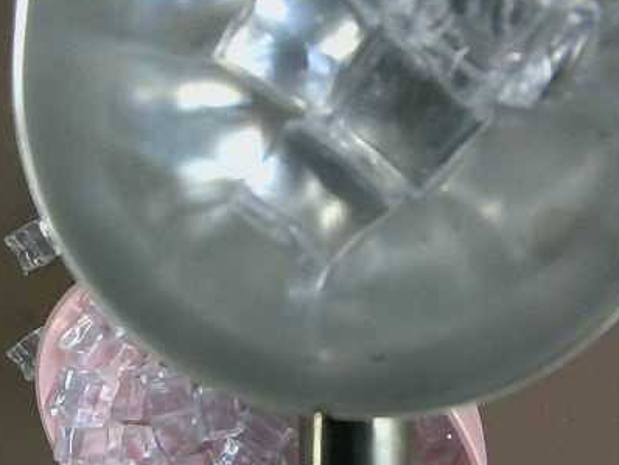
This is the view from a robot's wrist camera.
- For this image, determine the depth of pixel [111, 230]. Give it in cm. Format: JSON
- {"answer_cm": 10.4}
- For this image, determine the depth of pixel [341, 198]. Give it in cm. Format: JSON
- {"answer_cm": 11.5}
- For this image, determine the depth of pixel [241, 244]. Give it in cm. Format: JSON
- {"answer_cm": 11.1}
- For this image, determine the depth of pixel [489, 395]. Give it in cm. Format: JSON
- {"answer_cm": 10.8}
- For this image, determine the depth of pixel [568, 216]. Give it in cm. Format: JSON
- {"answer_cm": 10.9}
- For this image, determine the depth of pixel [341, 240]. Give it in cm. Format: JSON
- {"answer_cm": 11.3}
